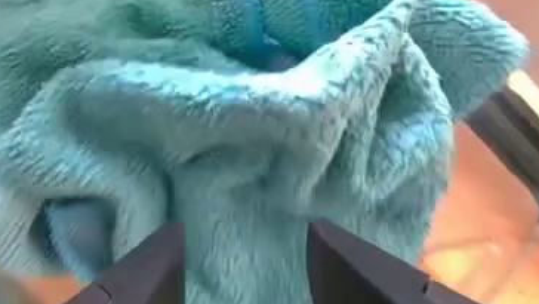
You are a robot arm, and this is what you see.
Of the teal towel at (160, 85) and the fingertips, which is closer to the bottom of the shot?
the fingertips
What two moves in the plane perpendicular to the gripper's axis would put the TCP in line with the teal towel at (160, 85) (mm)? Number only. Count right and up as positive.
-22, 30
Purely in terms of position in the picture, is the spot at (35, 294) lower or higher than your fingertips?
lower
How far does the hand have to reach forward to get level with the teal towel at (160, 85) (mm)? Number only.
25
